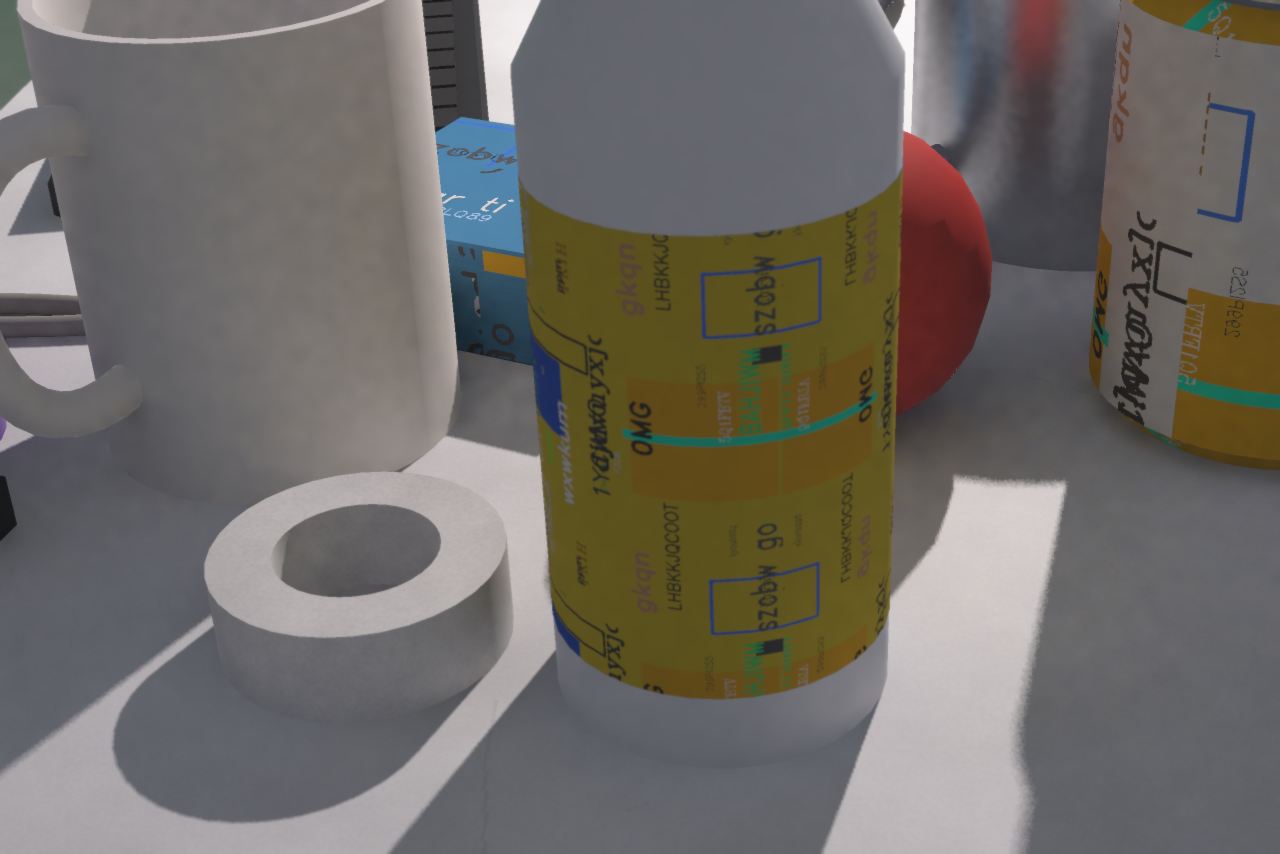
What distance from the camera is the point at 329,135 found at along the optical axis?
369mm

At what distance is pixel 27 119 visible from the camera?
0.357m

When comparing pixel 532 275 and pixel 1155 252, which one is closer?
pixel 532 275

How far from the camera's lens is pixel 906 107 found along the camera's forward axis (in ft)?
1.971

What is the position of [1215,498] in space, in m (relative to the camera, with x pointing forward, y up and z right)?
(0.388, -0.015, 0.121)

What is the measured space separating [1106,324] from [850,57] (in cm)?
16.1

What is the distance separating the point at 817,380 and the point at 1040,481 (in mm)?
126

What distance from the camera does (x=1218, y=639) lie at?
1.132 ft

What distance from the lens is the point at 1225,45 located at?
354 mm

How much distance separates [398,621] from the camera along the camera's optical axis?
328mm

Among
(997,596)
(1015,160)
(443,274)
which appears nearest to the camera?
(997,596)

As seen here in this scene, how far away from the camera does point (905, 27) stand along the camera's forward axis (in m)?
0.674

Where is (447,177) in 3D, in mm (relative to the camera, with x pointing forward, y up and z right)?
(483, 65, -50)

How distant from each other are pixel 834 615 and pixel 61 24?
0.708ft

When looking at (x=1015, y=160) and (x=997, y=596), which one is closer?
(x=997, y=596)

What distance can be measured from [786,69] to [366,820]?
0.143 metres

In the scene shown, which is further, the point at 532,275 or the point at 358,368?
the point at 358,368

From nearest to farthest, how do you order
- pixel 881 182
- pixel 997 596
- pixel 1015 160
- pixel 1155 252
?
pixel 881 182 → pixel 997 596 → pixel 1155 252 → pixel 1015 160

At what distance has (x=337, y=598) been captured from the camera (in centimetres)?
33.5

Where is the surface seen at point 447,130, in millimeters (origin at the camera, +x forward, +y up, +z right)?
(513, 82, -53)

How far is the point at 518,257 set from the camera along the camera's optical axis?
439mm

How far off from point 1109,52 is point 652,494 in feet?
0.737

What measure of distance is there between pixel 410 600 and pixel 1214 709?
144 mm
